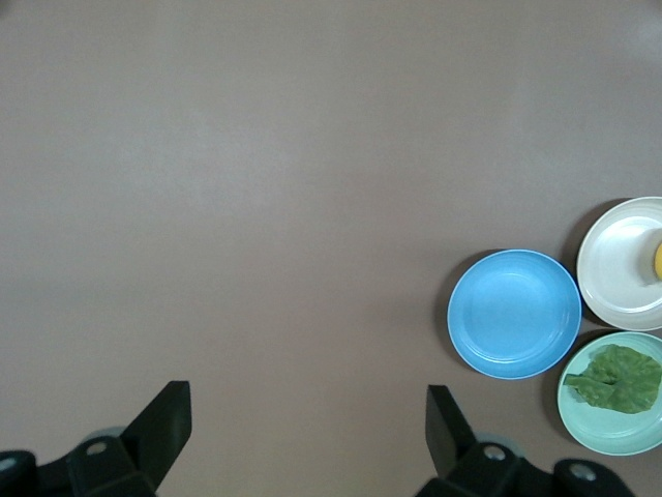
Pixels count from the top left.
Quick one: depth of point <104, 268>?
The camera is 62.0 centimetres from point <104, 268>.

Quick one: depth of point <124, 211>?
The camera is 60.8 centimetres from point <124, 211>.

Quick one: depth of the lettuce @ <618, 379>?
The camera is 60.6 centimetres from the lettuce @ <618, 379>.

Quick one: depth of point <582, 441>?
The camera is 60.3 centimetres from point <582, 441>.

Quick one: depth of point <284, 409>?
The camera is 64.0 centimetres from point <284, 409>.

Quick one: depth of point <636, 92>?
The camera is 57.2 centimetres from point <636, 92>.

